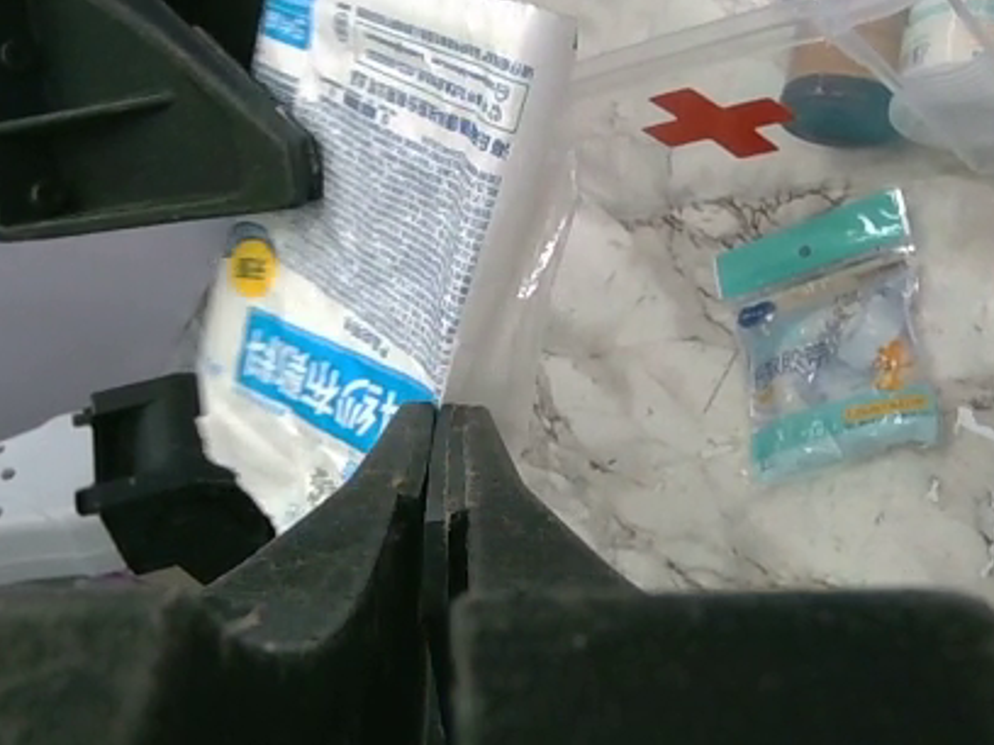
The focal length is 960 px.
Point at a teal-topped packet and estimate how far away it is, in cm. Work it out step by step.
Pixel: (824, 290)
Opposite edges: (747, 351), (912, 319)
Size in pixels = √((912 - 747)² + (351 - 319)²) = 168 px
Physical size ≈ 6.3 cm
Depth = focal length · physical size / size in pixels = 960 · 6.3 / 168 = 36.0 cm
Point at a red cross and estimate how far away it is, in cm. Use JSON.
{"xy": [700, 120], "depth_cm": 35.1}
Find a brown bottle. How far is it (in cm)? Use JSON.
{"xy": [839, 103], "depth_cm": 32.9}
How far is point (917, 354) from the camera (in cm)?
32.9
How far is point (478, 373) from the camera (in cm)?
14.9
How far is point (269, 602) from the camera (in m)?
0.074
